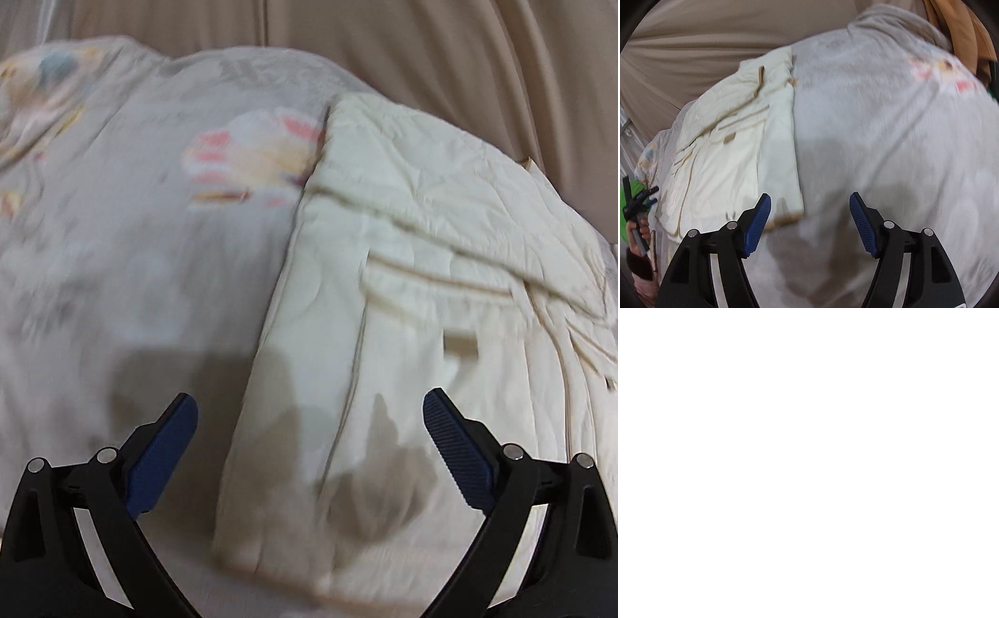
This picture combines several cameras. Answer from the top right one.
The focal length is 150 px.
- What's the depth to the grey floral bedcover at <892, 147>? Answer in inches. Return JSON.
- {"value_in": 5.7}
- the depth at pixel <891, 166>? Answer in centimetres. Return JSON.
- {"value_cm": 13.5}
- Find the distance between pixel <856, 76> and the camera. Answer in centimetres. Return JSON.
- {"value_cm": 24.9}
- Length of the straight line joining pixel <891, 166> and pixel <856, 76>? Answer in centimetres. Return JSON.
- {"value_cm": 20.6}
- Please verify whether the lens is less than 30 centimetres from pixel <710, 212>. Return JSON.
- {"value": true}
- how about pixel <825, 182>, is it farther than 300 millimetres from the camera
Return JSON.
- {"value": false}
